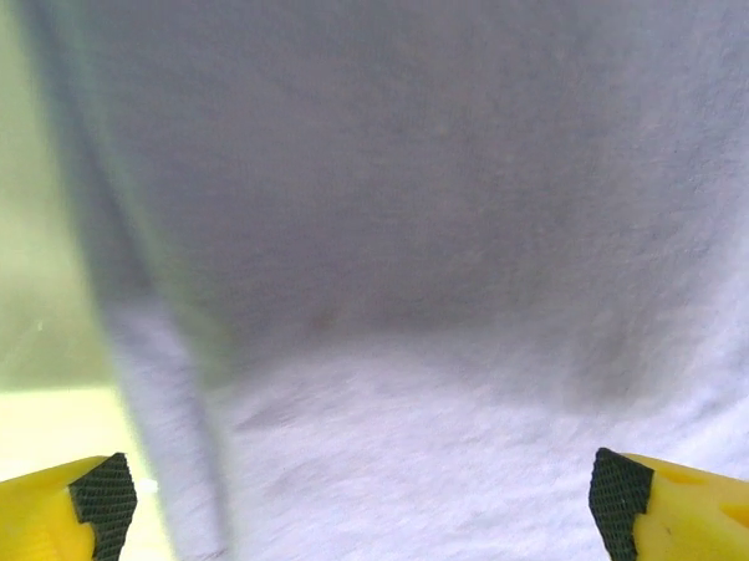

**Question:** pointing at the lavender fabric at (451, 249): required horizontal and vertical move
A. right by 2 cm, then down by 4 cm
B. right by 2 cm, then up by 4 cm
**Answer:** B

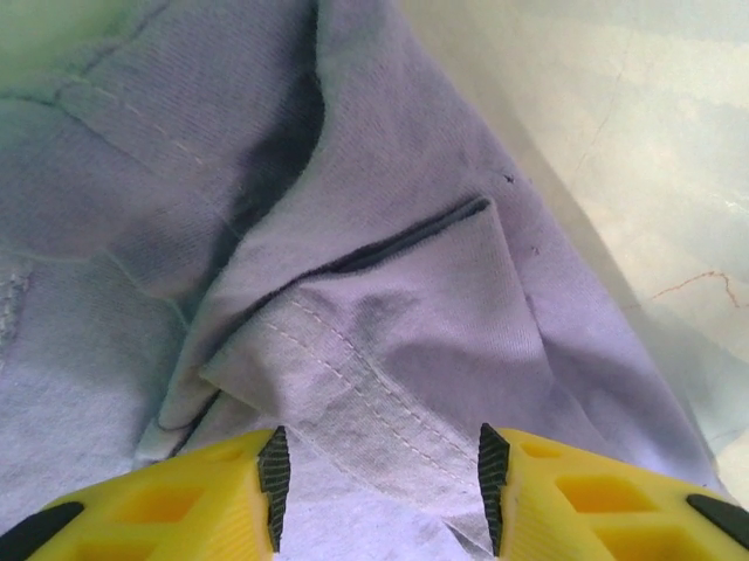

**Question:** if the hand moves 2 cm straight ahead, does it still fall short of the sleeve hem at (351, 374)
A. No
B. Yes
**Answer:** A

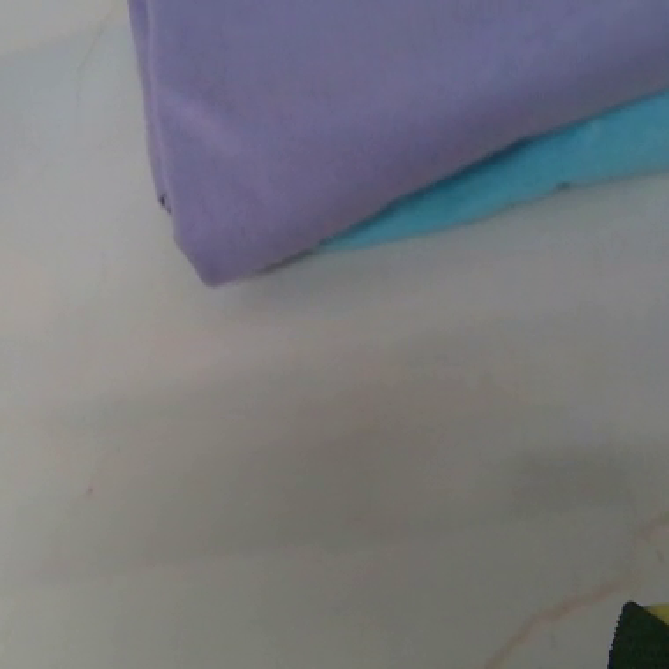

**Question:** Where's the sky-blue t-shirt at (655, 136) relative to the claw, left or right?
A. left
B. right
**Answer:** B

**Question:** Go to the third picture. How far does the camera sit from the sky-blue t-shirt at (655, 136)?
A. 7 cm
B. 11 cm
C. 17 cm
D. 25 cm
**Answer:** C

